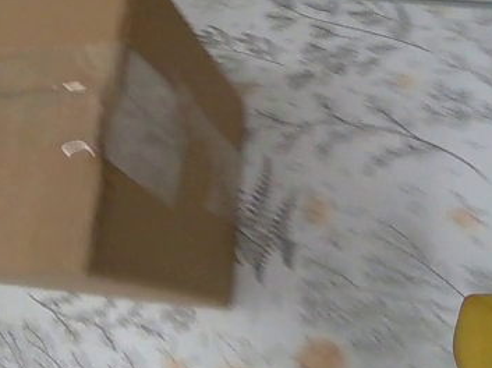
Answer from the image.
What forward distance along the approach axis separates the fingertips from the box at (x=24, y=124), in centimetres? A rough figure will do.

12 centimeters

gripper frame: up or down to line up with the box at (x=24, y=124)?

Down

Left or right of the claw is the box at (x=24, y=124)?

Left

